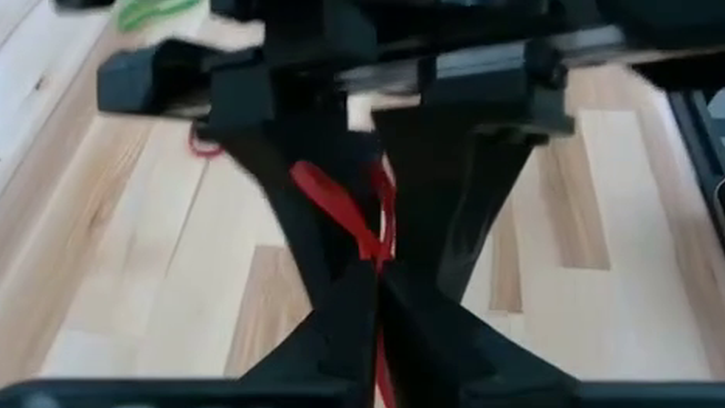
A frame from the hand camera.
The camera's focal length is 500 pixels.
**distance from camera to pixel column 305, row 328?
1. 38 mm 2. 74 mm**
2.

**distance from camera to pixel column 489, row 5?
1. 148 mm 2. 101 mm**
2.

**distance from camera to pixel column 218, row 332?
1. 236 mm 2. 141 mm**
1.

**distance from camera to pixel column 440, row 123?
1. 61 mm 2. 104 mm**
2.

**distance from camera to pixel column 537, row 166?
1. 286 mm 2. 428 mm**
1.

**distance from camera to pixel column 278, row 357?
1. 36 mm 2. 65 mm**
2.

